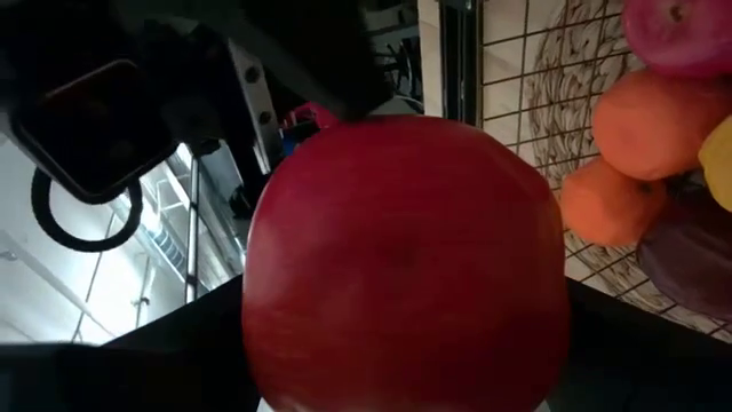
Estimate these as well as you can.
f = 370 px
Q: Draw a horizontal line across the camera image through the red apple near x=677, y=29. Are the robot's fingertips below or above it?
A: In the camera image, the robot's fingertips are below the red apple near x=677, y=29.
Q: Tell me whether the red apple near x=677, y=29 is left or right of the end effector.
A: I'd say right.
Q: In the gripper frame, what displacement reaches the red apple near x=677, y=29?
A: Shift 14.4cm right, 7.7cm up and 10.7cm forward.
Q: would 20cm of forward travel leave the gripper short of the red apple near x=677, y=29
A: no
